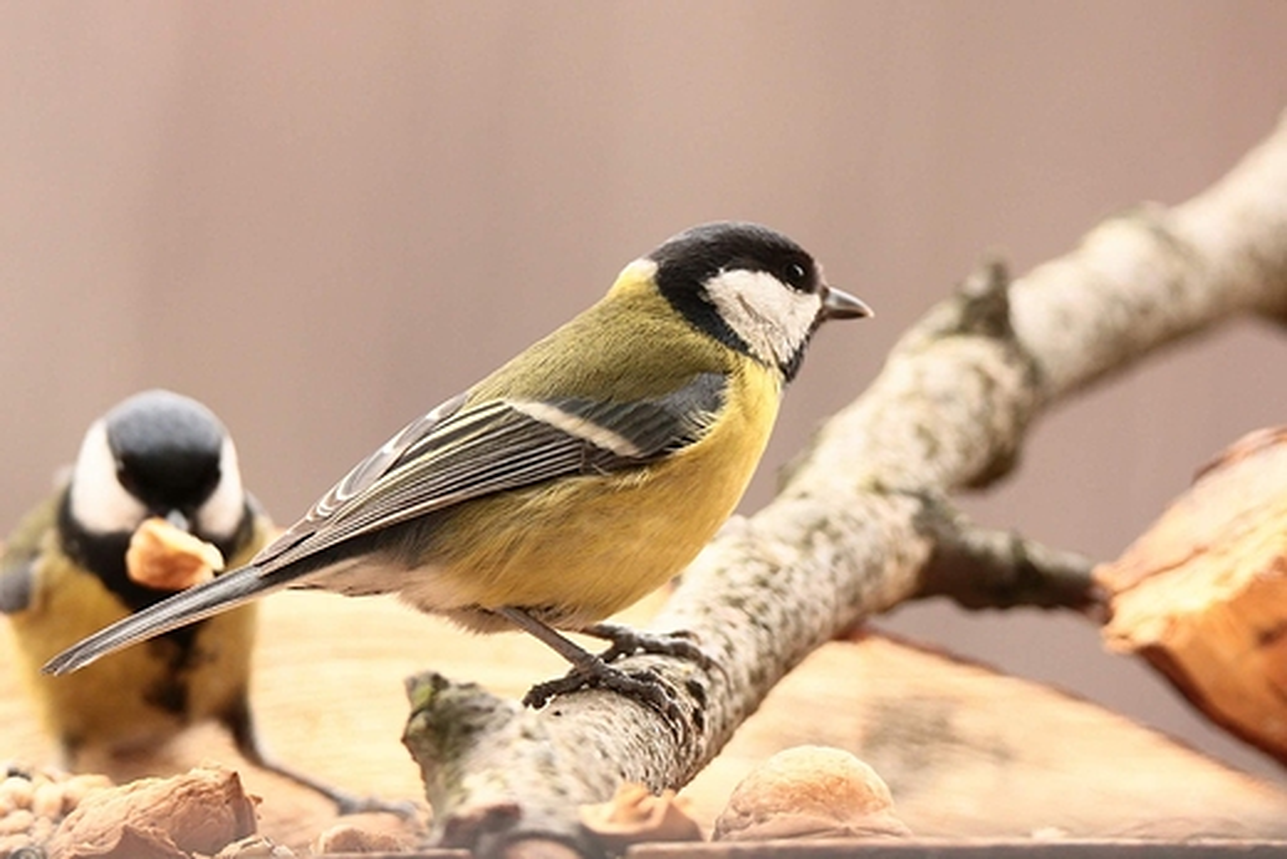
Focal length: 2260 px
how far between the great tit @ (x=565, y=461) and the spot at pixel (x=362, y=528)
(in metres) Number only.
0.033
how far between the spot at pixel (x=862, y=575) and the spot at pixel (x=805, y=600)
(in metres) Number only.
0.027
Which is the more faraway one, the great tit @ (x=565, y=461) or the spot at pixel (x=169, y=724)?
spot at pixel (x=169, y=724)
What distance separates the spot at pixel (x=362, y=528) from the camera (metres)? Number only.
0.324
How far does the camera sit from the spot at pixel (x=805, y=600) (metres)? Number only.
0.373
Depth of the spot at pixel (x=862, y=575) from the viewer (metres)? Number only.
0.397
